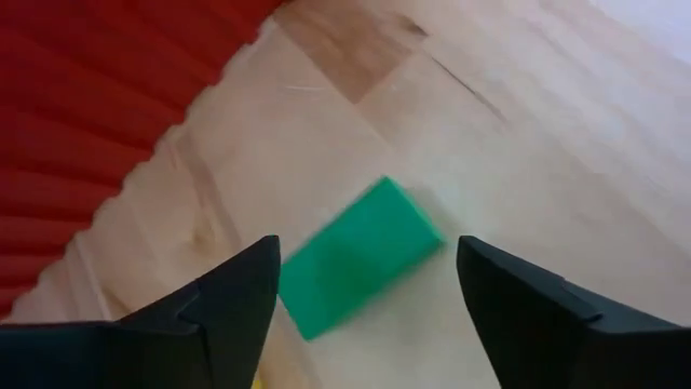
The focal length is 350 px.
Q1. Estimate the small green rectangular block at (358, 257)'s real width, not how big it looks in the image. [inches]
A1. 1.2 in

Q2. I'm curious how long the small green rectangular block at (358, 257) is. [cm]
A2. 6.2 cm

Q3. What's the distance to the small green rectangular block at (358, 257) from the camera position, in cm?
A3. 12.6 cm

